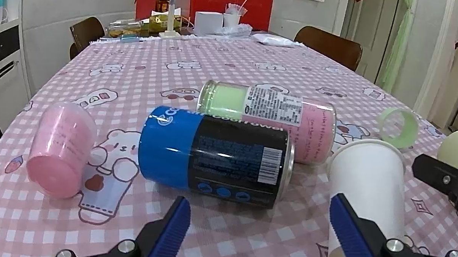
(1) How distant is the pink cup seen at 60,150 from the white paper cup seen at 368,188, in centimeters?
Solution: 23.3 centimeters
(2) will need to grip the blue-and-black can, how wide is it
[centimeters]
Solution: 5.7 centimeters
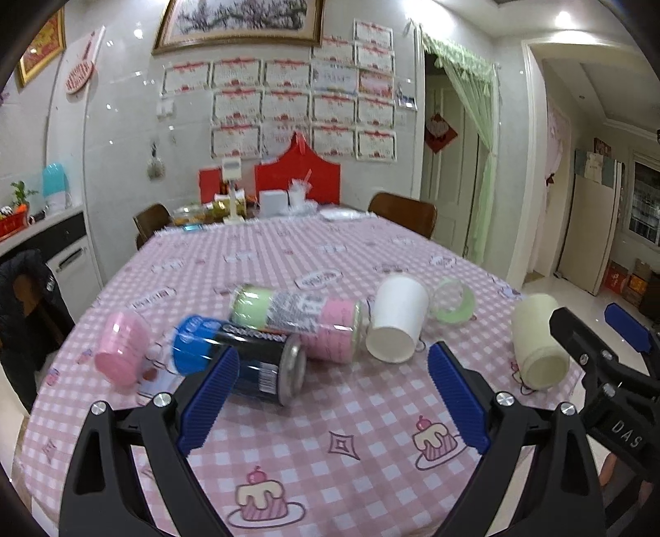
(3) How distant is the pink cup seen at 120,347 from the white paper cup seen at 396,318, in centimeters?
Solution: 28.4 centimeters
(4) will need to grip the white paper cup seen at 396,318, how wide is it
[centimeters]
Solution: 5.9 centimeters
